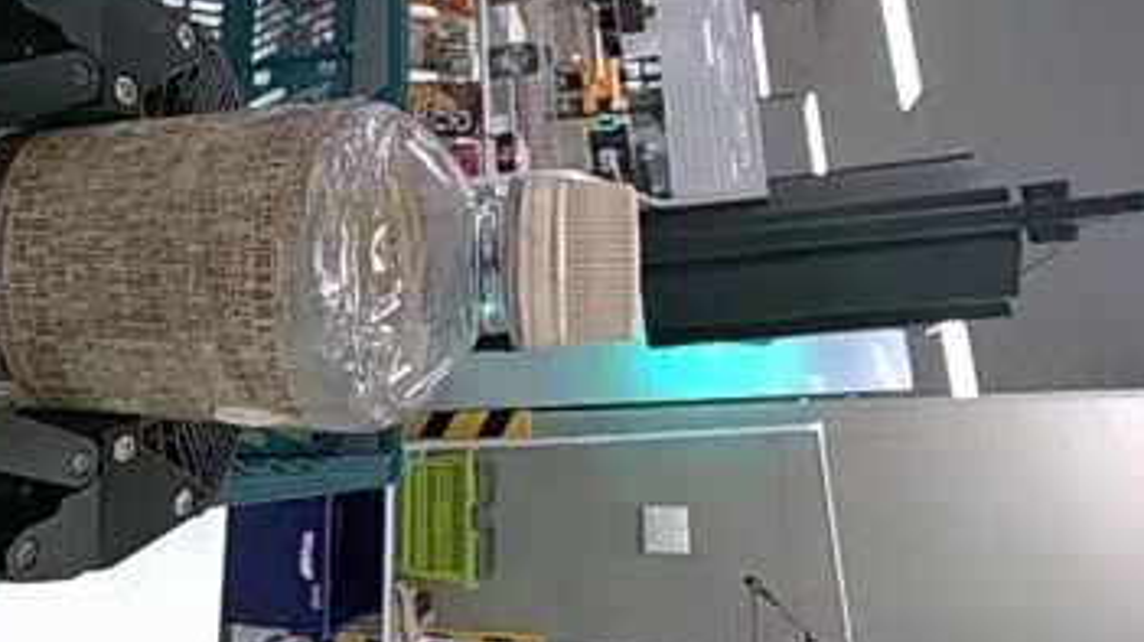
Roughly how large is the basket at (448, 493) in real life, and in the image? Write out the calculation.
Actual size ≈ 30.8 cm
Opposite edges: (446, 457), (446, 581)
Size in the image = 581 - 457 = 124 px
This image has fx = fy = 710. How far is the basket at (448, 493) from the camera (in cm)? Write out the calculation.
Depth = focal length · actual size / size in the image = 710 · 30.8 / 124 = 176.4 cm
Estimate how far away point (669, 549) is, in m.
1.976
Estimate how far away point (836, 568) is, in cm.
175.8
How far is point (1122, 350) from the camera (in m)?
2.297
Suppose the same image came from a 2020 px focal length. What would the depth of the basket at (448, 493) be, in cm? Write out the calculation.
Depth = focal length · actual size / size in the image = 2020 · 30.8 / 124 = 501.7 cm
